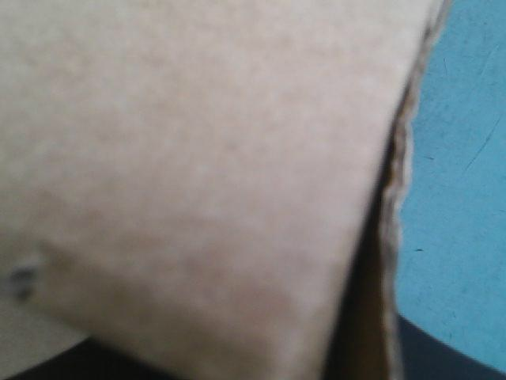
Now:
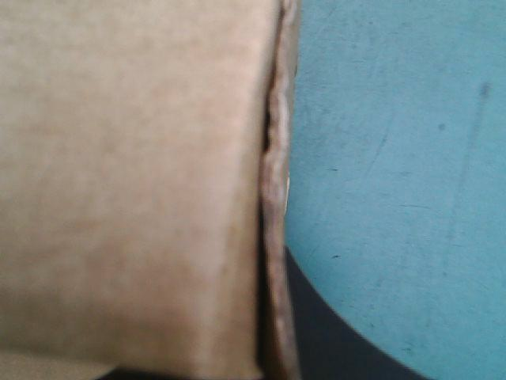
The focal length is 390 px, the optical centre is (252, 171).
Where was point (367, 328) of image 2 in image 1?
[445, 338]
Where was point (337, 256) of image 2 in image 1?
[421, 250]
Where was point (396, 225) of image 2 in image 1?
[492, 229]
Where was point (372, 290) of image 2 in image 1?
[457, 296]
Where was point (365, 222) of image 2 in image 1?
[457, 219]
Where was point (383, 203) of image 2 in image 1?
[480, 204]
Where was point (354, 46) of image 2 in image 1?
[466, 41]
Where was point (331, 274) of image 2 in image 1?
[411, 268]
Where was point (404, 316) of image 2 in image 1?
[490, 332]
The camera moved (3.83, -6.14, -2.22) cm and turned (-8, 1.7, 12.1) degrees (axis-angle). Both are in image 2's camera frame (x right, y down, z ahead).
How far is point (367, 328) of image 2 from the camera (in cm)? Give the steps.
Same point in image 1: (445, 338)
Lens distortion: small
With the camera's turn undone = (445, 338) rotated by (8, -1.7, -12.1) degrees = (447, 236)
Parallax in y = 236 - 328 = -92 px
Pixels from centre = 236 - 171 = 65 px
Depth = (focal length * move down - pixels from centre * move ahead) / parallax = (390 * (-6.14) - 65 * (-2.22)) / (-92) = (-2394.6 - (-144.3)) / (-92) = -2250.3 / (-92) = 24.5 cm
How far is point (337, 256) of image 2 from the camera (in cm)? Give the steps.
Same point in image 1: (421, 250)
Lens distortion: small
With the camera's turn undone = (421, 250) rotated by (8, -1.7, -12.1) degrees = (412, 159)
Parallax in y = 159 - 256 = -97 px
Pixels from centre = 159 - 171 = -12 px
Depth = (focal length * move down - pixels from centre * move ahead) / parallax = (390 * (-6.14) - (-12) * (-2.22)) / (-97) = (-2394.6 - 26.64) / (-97) = -2421.24 / (-97) = 25.0 cm
